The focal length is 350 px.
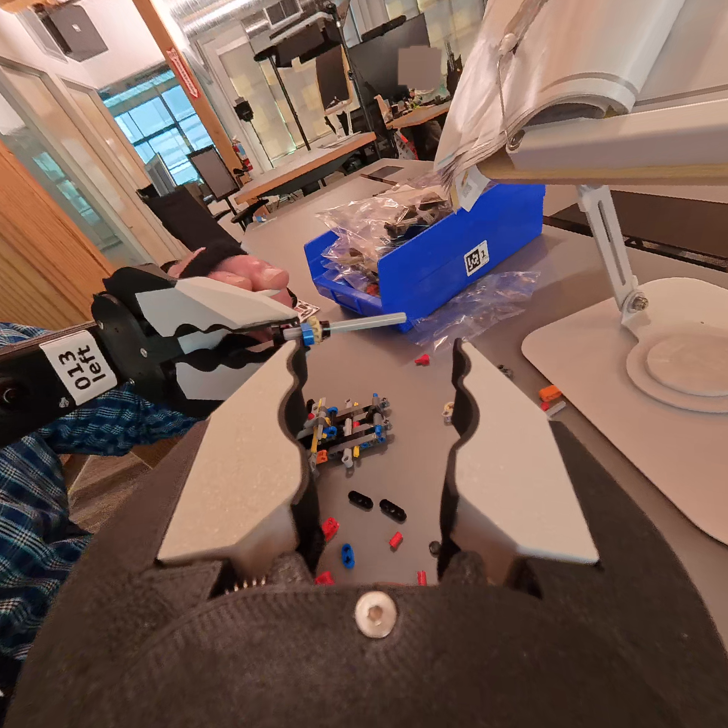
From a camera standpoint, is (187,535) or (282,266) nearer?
(187,535)

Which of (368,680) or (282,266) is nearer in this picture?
(368,680)

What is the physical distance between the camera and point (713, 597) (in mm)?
150

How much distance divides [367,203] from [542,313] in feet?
0.807

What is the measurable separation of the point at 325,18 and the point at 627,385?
2.032 meters

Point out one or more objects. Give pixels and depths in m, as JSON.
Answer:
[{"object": "grey table", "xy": [383, 377], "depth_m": 0.380}, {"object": "small axle assembly", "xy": [352, 323], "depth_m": 0.162}, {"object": "partial build", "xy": [347, 427], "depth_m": 0.322}, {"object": "white stand", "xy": [682, 386], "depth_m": 0.222}, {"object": "instruction booklet", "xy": [548, 52], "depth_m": 0.187}]

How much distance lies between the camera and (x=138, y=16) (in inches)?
177.57

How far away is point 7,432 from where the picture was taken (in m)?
0.181

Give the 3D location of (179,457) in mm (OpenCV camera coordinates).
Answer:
(-41, 22, 81)

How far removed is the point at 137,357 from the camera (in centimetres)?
21.9

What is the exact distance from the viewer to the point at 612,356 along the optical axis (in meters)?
0.274

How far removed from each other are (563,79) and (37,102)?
5.356m

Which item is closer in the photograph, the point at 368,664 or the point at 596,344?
the point at 368,664

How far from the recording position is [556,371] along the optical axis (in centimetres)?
28.5

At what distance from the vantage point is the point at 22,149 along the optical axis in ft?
11.278

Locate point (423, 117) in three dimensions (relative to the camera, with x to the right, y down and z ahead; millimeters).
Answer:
(648, -2588, 3716)

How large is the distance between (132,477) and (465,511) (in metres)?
2.203

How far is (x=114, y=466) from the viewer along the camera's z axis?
2002mm
